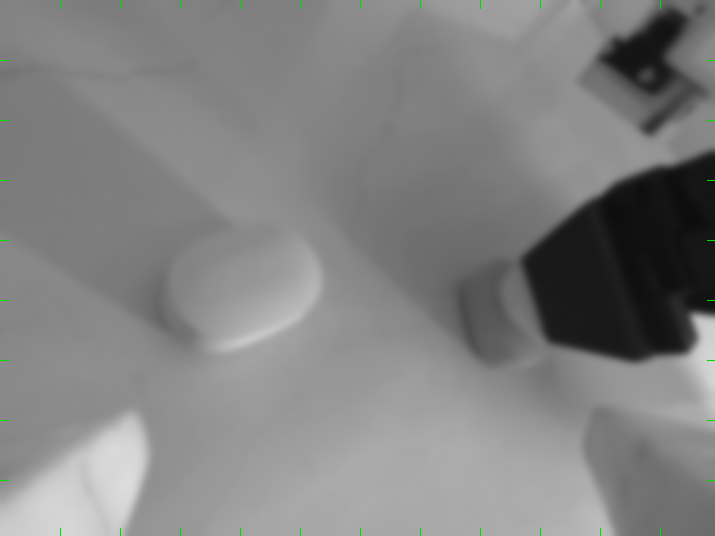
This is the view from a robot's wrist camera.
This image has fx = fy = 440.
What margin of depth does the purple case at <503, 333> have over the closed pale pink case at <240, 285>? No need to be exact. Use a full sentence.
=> The extra depth of the purple case at <503, 333> over the closed pale pink case at <240, 285> is 67 mm.
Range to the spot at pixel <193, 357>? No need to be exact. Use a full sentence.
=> From where the picture was taken, the spot at pixel <193, 357> is about 160 mm away.
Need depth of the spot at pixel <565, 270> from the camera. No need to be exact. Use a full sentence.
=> The image puts the spot at pixel <565, 270> at a depth of 167 mm.
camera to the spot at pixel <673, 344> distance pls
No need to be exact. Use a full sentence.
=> In this image, the depth of the spot at pixel <673, 344> is roughly 149 mm.
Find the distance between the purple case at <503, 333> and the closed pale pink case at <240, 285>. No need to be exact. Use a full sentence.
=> The purple case at <503, 333> and the closed pale pink case at <240, 285> sit about 135 mm from each other.
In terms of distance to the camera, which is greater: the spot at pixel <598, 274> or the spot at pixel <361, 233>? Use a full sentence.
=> Between the spot at pixel <598, 274> and the spot at pixel <361, 233>, the one lying at greater depth is the spot at pixel <361, 233>.
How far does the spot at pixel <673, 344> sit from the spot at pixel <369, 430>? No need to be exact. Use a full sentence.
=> The actual distance between the spot at pixel <369, 430> and the spot at pixel <673, 344> is close to 118 mm.
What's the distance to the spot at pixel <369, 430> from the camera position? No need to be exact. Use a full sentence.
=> Relative to the camera, the spot at pixel <369, 430> sits at a depth of 186 mm.
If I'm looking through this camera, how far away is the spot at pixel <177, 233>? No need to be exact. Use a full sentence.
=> Seen from the camera, the spot at pixel <177, 233> lies at a depth of 176 mm.
